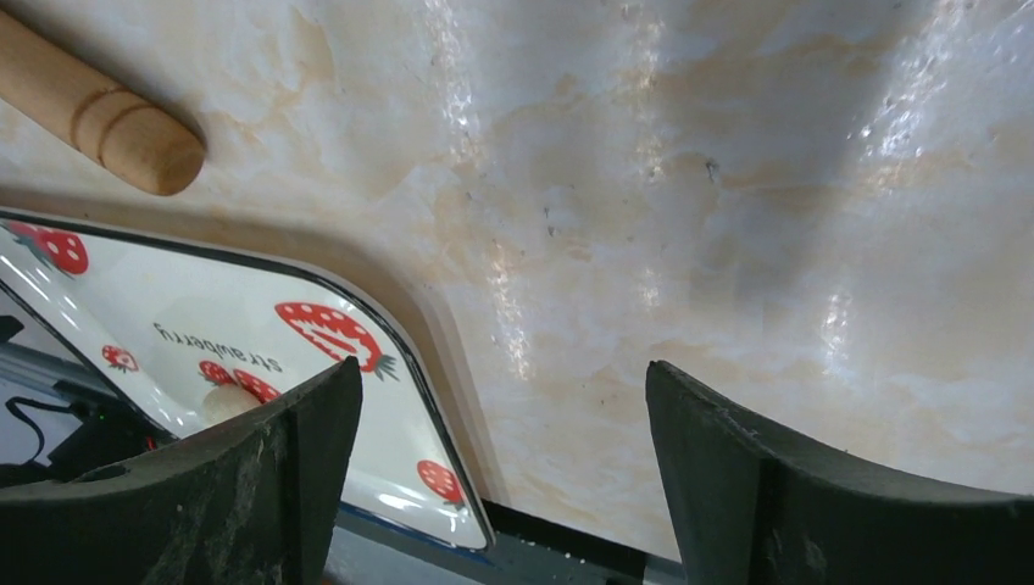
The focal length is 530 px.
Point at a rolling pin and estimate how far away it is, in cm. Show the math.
Position in the image: (73, 100)
Opposite edges: (67, 142), (107, 78)
Size in the image = √((107 - 67)² + (142 - 78)²) = 75 px
Actual size ≈ 2.7 cm
Depth = focal length × actual size / size in the image = 530 × 2.7 / 75 = 19.1 cm
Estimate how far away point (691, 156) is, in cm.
13.2
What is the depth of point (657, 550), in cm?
29.2
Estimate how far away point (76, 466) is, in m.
0.50
